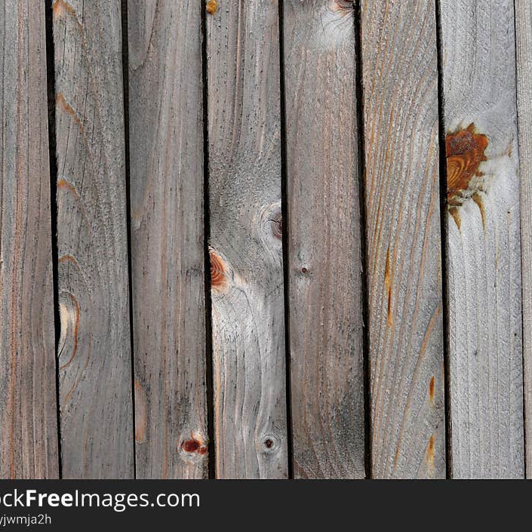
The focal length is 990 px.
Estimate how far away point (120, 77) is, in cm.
72.1
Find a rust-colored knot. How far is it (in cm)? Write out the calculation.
Position in the image: (463, 162)
Endpoints: (455, 206), (472, 123)
Apparent size = sqrt((472 - 455)^2 + (206 - 123)^2) = 85 px
Actual size ≈ 6.2 cm
Depth = focal length * actual size / apparent size = 990 * 6.2 / 85 = 72.2 cm
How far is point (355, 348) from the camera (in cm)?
73.0
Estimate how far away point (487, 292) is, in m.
0.726
